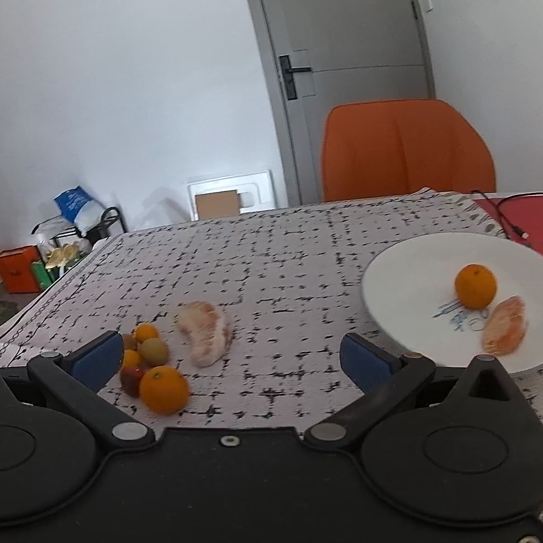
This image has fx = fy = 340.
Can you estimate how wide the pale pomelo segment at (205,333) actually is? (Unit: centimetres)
Roughly 4 centimetres.
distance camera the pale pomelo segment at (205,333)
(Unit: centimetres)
Around 31 centimetres.
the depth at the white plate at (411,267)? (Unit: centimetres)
31 centimetres, roughly.
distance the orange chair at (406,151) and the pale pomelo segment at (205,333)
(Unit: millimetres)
roughly 734 millimetres
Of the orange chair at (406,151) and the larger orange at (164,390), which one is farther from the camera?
Looks like the orange chair.
